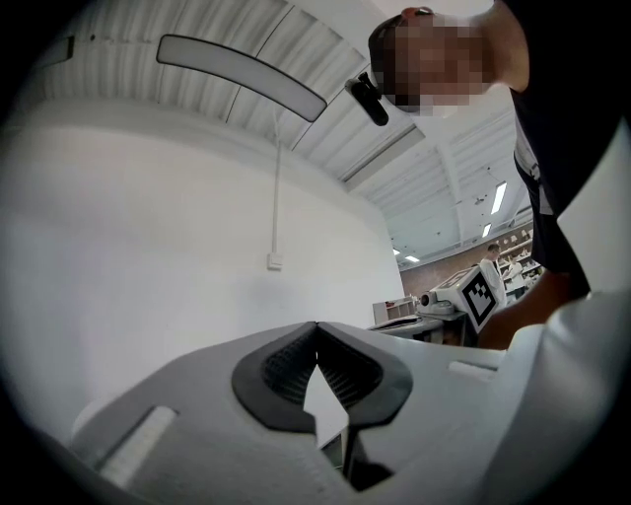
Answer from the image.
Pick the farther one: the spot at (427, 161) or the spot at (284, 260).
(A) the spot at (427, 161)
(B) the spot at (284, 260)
A
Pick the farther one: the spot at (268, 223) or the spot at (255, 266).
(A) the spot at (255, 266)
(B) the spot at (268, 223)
B
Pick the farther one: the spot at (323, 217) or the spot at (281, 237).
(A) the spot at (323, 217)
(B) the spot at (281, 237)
A
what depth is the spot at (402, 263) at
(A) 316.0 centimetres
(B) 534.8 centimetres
B
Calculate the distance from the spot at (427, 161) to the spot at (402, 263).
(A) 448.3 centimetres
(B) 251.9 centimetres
A
